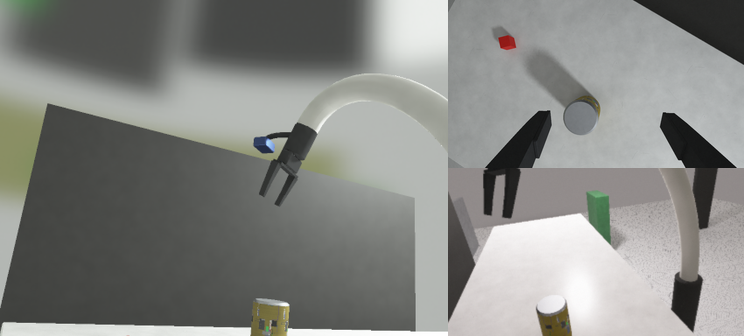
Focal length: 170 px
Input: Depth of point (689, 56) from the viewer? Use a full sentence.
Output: From where the picture was taken, point (689, 56) is about 440 mm away.
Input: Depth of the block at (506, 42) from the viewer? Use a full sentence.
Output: From where the picture was taken, the block at (506, 42) is about 442 mm away.
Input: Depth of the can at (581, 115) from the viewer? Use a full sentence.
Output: From where the picture was taken, the can at (581, 115) is about 349 mm away.
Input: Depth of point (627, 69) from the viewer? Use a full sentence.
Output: From where the picture was taken, point (627, 69) is about 451 mm away.
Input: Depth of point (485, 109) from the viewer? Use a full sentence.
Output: From where the picture was taken, point (485, 109) is about 478 mm away.
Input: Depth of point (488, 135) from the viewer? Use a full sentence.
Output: From where the picture was taken, point (488, 135) is about 478 mm away.
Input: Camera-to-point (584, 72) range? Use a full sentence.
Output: From the lens, point (584, 72) is about 458 mm away.
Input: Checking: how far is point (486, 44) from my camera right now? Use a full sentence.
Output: Relative to the camera, point (486, 44) sits at a depth of 475 mm.
